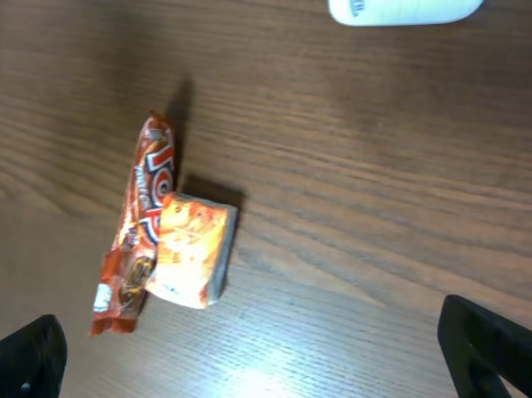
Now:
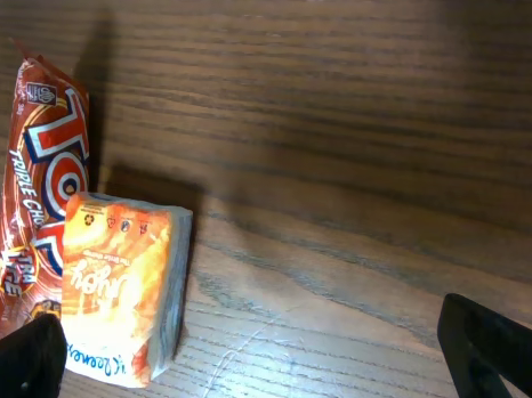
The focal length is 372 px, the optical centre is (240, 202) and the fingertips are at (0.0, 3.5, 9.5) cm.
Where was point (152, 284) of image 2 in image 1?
[213, 250]
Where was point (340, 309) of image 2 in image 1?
[322, 273]
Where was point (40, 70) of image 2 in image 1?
[157, 121]
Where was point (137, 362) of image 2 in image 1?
[201, 293]
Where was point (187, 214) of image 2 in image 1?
[235, 210]
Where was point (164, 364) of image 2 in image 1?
[214, 299]
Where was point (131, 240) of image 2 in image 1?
[203, 223]
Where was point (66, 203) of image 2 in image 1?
[163, 198]
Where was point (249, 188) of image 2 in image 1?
[272, 197]
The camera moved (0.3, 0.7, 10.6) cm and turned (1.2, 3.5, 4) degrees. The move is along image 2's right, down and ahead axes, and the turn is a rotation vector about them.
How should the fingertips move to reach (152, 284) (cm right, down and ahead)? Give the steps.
In image 1: (213, 250)
Lens distortion: small
Corrected for the turn = (213, 250) rotated by (-1.2, -3.5, -4) degrees = (194, 261)
Parallax in x = 194 − 152 = 42 px
Pixels from centre = 194 − 240 = -46 px
Depth = (focal length × move right − pixels from centre × move ahead) / parallax = (372 × 0.3 − (-46) × 10.6) / 42 = (111.6 − (-487.6)) / 42 = 599.2 / 42 = 14.3 cm
Right of the camera = (x − centre x) × depth / focal length = (152 − 240) × 14.3 / 372 = -3.4 cm
Down from the camera = (y − centre y) × depth / focal length = (284 − 202) × 14.3 / 372 = 3.2 cm
Offset = (right, down, depth) − fingertips = (-3.4, 3.2, 14.3) − (0.0, 3.5, 9.5) = (-3.4, -0.3, 4.8) cm
Would closing now pinch that exact spot? no
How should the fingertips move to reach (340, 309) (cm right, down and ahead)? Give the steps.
In image 1: (322, 273)
Lens distortion: small
Corrected for the turn = (322, 273) rotated by (-1.2, -3.5, -4) degrees = (304, 275)
Parallax in x = 304 − 340 = -36 px
Pixels from centre = 304 − 240 = 64 px
Depth = (focal length × move right − pixels from centre × move ahead) / parallax = (372 × 0.3 − 64 × 10.6) / (-36) = (111.6 − 678.4) / (-36) = -566.8 / (-36) = 15.7 cm
Right of the camera = (x − centre x) × depth / focal length = (340 − 240) × 15.7 / 372 = 4.2 cm
Down from the camera = (y − centre y) × depth / focal length = (309 − 202) × 15.7 / 372 = 4.5 cm
Offset = (right, down, depth) − fingertips = (4.2, 4.5, 15.7) − (0.0, 3.5, 9.5) = (4.2, 1.0, 6.2) cm
Would closing now pinch that exact spot? no
